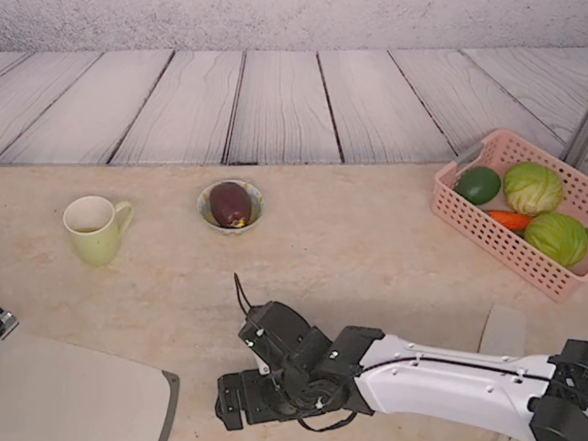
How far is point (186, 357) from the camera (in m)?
0.976
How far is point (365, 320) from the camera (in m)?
1.017
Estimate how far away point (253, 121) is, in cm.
119.0
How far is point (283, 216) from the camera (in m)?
1.163
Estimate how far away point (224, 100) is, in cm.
115.4
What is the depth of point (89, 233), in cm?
101.6
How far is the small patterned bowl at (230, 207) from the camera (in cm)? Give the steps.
Real size ≈ 11.6 cm
Edge pixels: (197, 207), (263, 207)
Apparent size = 263 - 197 = 66 px
Focal length ≈ 640 px
Depth = focal length × real size / apparent size = 640 × 11.6 / 66 = 112.5 cm
